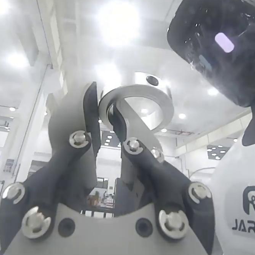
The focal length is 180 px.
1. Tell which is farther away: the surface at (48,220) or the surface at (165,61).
surface at (165,61)
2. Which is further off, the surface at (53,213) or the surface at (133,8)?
surface at (133,8)
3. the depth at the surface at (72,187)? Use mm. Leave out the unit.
85
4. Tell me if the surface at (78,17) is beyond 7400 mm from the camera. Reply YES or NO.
NO
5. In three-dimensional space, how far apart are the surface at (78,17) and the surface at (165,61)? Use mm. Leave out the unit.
2792
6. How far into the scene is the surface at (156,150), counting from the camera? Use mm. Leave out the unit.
96
